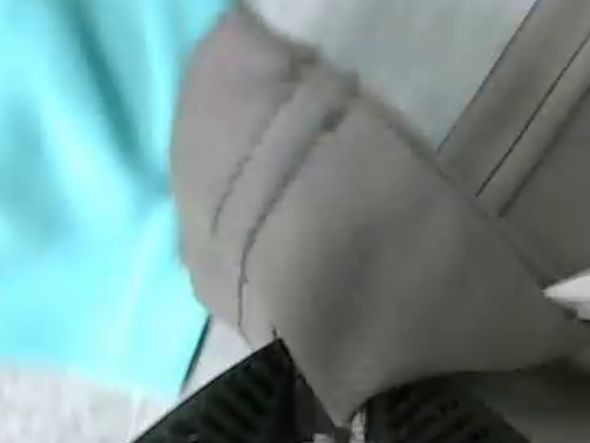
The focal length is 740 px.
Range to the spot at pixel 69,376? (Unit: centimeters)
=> 17.4 cm
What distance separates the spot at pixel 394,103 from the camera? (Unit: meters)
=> 0.144 m
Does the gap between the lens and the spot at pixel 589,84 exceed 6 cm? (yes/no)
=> Yes
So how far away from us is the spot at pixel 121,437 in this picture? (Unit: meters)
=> 0.178 m
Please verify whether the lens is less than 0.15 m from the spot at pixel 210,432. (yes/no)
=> Yes
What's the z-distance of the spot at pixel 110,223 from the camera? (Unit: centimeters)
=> 14.4 cm
